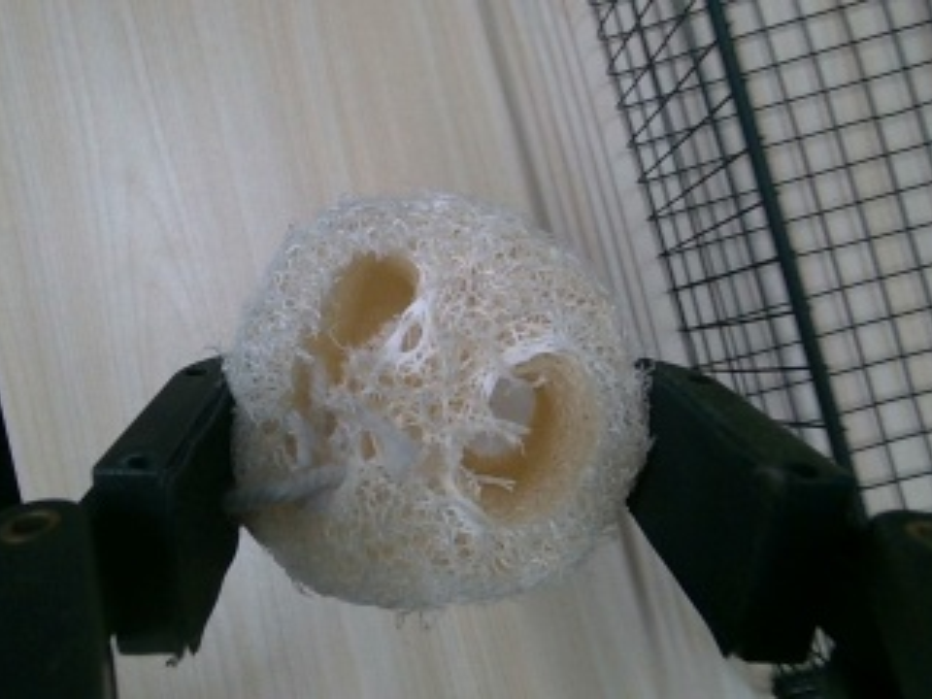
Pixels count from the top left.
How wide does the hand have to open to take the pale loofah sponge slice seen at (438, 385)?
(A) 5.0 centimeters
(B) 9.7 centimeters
A
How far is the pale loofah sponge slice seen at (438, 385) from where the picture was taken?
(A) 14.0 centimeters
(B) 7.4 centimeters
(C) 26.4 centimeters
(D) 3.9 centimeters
B
